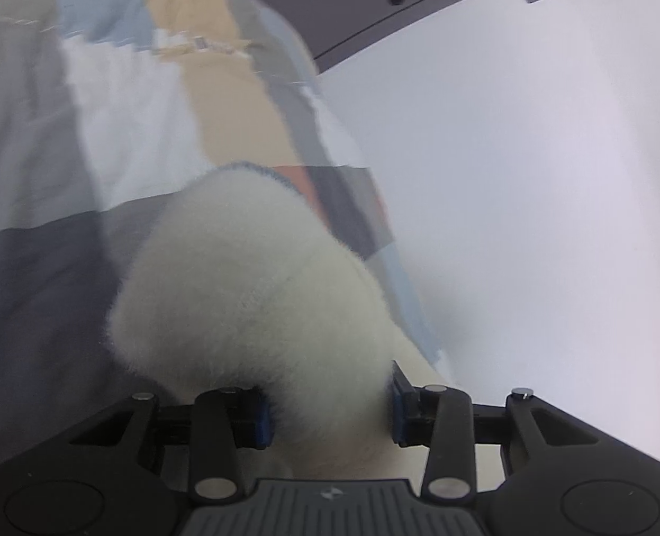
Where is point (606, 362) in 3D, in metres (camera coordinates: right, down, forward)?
(1.007, 0.336, 1.171)

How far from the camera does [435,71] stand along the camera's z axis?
1234 millimetres

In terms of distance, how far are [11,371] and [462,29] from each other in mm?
1483

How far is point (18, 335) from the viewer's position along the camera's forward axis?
163mm

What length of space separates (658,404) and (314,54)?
1912 mm

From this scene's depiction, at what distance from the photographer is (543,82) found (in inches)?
43.39

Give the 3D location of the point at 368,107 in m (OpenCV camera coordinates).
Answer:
(0.133, -0.575, 1.343)

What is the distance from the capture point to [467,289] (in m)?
1.328

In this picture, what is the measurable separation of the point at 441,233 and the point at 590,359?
2.386ft

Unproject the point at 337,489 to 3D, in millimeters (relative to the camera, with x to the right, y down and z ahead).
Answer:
(1, 37, 60)

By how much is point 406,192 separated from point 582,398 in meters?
1.014

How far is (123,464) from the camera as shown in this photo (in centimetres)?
6.2

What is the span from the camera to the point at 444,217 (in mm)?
1318

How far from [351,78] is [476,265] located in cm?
80.5

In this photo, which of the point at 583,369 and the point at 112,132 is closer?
the point at 112,132

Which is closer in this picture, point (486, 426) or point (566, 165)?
point (486, 426)

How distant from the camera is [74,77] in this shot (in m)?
0.253

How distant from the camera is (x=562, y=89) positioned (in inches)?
42.56

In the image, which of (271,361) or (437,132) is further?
(437,132)

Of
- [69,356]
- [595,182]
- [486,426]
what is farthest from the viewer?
[595,182]

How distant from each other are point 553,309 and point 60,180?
1402 mm

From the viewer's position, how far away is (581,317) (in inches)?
46.88

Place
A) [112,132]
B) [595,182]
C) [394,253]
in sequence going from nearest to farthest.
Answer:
1. [112,132]
2. [394,253]
3. [595,182]
